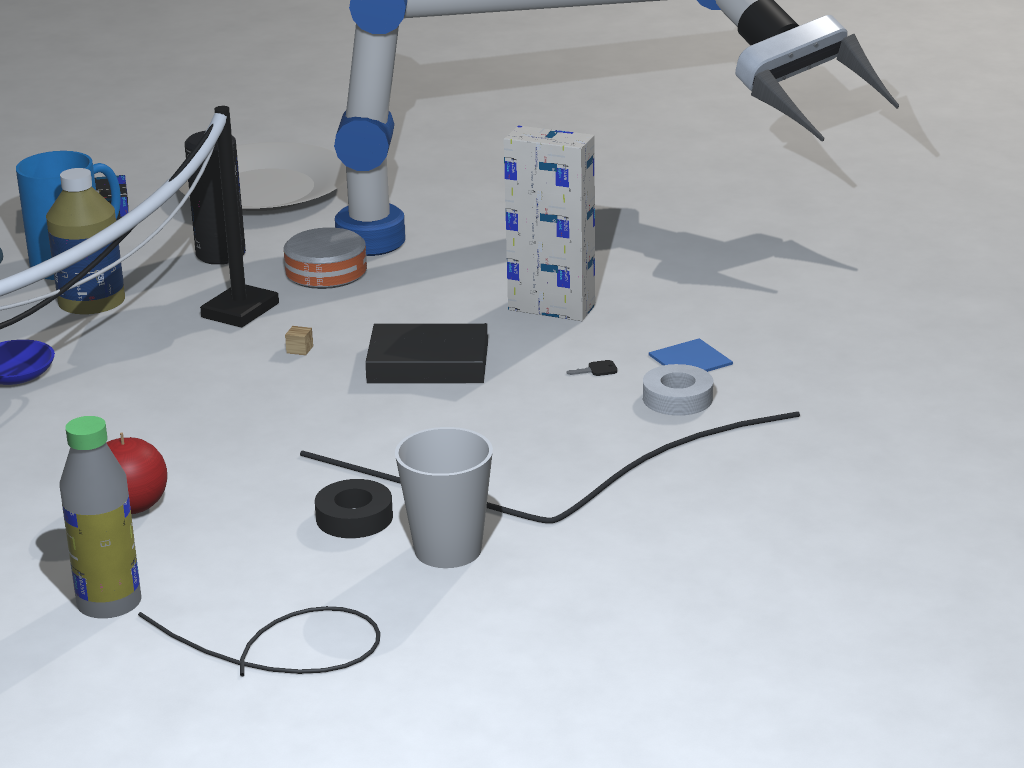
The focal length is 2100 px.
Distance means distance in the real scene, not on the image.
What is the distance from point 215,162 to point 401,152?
37.5cm

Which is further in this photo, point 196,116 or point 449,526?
point 196,116

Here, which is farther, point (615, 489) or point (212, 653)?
point (615, 489)

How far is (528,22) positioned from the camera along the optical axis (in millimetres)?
2907

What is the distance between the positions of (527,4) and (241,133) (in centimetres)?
51.7

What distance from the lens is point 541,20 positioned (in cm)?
291.3

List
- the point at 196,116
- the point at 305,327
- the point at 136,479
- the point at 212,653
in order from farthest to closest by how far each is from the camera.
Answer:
the point at 196,116
the point at 305,327
the point at 136,479
the point at 212,653

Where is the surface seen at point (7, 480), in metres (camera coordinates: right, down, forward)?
(-0.439, 0.084, 1.825)

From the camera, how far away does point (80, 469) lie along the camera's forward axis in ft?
5.184

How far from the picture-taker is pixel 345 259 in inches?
84.45

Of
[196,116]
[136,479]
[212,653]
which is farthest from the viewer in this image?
[196,116]

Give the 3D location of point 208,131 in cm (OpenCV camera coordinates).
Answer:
(-28.9, -24.1, 200.0)

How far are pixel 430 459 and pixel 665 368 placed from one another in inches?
12.79

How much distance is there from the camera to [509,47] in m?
2.815

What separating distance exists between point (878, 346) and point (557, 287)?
0.317m

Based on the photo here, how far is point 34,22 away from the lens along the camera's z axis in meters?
2.957

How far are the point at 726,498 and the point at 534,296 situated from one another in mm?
395

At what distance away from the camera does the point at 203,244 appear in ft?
7.231

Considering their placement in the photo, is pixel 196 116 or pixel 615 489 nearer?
pixel 615 489

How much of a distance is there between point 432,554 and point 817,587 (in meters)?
0.306

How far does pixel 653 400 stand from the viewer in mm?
1906

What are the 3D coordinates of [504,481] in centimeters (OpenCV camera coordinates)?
(-0.6, 8.4, 180.5)

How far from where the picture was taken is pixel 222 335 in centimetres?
206.7
